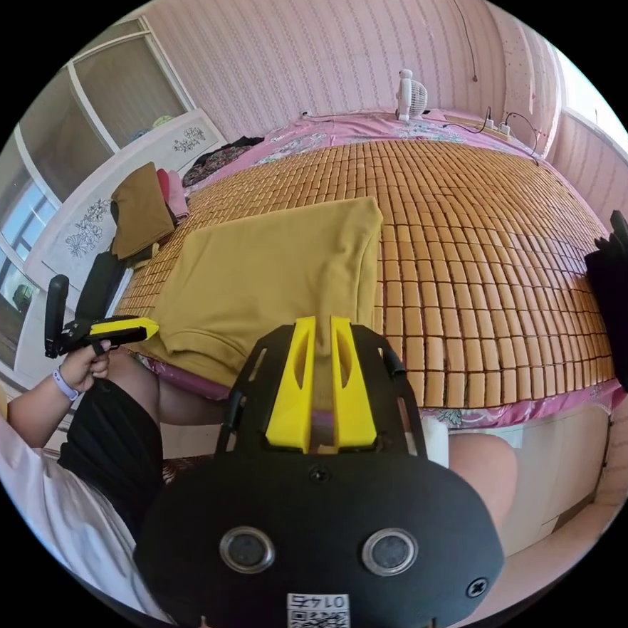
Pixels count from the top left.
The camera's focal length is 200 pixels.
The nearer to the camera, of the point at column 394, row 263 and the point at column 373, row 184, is the point at column 394, row 263.
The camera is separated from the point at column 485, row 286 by 19.4 cm.
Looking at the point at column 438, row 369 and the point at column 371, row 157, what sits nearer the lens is the point at column 438, row 369.
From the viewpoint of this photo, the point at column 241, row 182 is 59.5 cm away.
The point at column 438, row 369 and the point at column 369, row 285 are 11.6 cm apart.
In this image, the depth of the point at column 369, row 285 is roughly 20.9 cm.
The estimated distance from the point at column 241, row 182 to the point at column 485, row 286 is 75.8 cm.
